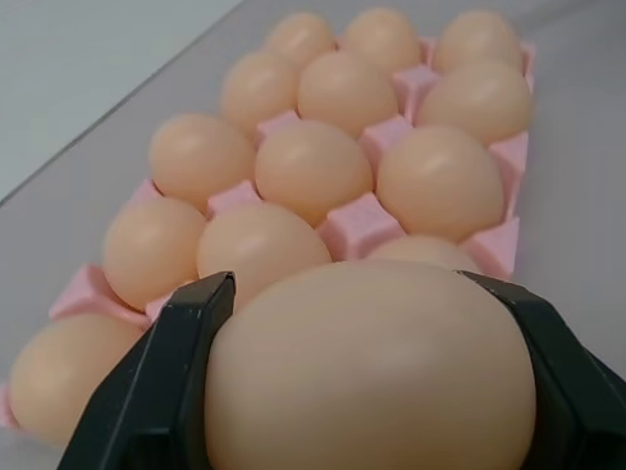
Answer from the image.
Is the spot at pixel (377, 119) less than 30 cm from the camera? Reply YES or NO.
YES

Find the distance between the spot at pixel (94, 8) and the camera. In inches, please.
Roughly 16.5 in

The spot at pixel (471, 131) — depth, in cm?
Roughly 18.1 cm

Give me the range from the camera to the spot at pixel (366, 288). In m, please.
Roughly 0.072 m

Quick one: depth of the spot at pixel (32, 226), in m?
Roughly 0.235 m

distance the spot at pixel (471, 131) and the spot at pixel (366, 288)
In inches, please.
Roughly 5.0 in

